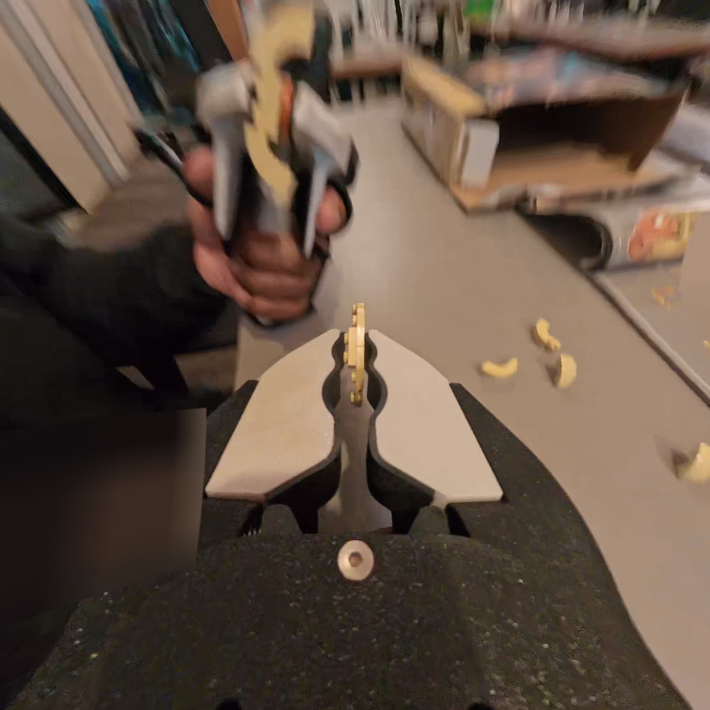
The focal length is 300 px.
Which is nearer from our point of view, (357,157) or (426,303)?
(357,157)

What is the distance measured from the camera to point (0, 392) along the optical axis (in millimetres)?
182

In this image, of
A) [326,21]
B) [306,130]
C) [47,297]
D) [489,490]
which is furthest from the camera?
[47,297]

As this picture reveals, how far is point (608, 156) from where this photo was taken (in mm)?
411

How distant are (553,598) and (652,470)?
0.598 ft

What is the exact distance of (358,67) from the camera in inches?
54.10

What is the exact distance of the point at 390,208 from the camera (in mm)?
362

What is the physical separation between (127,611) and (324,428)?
0.047 m

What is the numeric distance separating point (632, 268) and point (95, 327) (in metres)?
0.491

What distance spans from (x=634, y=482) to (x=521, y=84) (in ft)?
1.528

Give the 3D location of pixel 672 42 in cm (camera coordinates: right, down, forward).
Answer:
(165.9, -163.2, 155.4)

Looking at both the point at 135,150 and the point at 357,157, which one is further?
the point at 135,150

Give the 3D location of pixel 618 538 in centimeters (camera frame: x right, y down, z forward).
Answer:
(13.0, 9.1, 14.7)

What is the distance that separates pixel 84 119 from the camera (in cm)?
235.5

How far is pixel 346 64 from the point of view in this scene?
137.0cm

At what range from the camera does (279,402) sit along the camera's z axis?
0.087 meters

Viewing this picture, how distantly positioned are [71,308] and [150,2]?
8.973 ft

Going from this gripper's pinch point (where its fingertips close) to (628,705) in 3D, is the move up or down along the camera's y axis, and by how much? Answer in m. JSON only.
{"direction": "down", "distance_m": 0.053}

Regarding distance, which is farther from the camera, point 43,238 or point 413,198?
point 413,198

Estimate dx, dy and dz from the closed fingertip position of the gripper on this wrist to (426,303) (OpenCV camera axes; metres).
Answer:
(0.062, -0.035, 0.114)

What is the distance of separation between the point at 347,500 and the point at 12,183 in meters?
0.757

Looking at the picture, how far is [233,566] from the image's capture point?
1.91 inches

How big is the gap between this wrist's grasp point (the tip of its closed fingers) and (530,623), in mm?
115

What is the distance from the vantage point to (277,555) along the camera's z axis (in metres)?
0.050

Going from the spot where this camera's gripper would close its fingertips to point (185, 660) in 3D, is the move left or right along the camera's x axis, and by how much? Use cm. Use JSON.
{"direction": "left", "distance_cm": 2.2}

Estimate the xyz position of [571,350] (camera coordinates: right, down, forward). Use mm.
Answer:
(159, -3, 219)

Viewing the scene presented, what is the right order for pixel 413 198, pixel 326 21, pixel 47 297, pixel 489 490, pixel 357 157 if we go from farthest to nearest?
pixel 413 198 > pixel 47 297 > pixel 326 21 > pixel 357 157 > pixel 489 490
